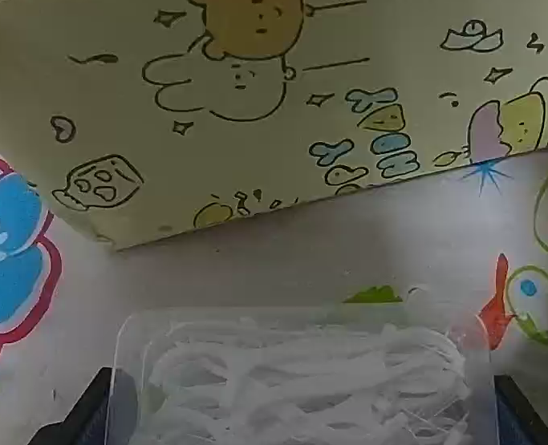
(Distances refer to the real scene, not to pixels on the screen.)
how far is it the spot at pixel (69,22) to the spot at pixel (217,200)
7.0 centimetres
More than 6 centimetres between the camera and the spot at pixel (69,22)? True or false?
true
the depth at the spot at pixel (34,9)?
7.0 centimetres
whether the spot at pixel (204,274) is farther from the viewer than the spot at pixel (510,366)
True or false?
true
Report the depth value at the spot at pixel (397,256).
14.0 centimetres
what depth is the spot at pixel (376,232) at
14.5 centimetres
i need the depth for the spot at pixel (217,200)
13.5 centimetres
